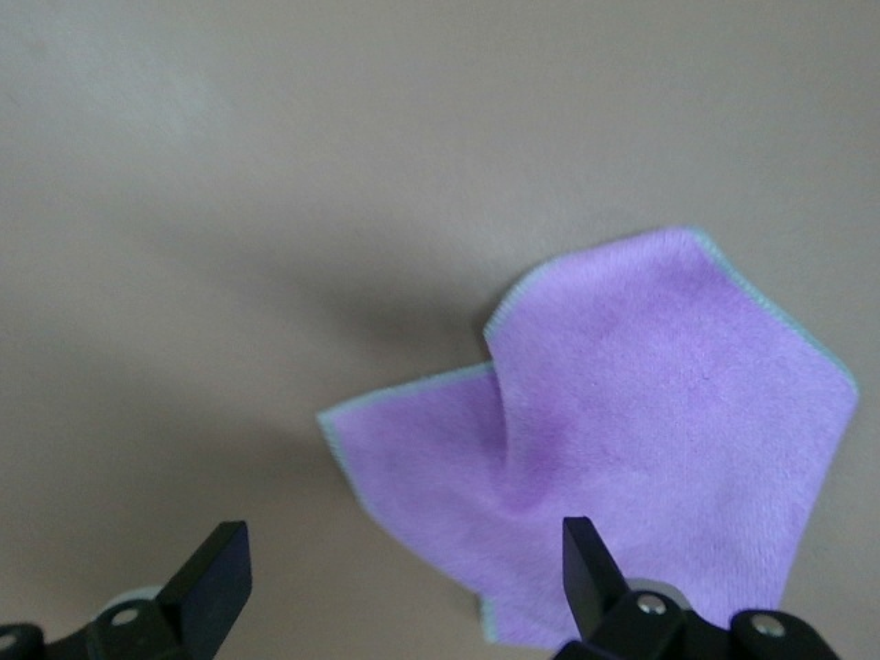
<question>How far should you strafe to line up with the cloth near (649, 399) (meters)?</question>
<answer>Best guess: 0.114 m right.</answer>
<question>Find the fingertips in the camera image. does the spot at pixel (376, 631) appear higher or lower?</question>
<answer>The spot at pixel (376, 631) is lower in the camera image.</answer>
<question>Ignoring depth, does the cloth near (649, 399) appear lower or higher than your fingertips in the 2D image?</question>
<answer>In the 2D image, the cloth near (649, 399) appears higher than the fingertips.</answer>
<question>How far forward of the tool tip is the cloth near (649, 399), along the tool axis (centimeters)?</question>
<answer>About 10.2 cm, forward only.</answer>
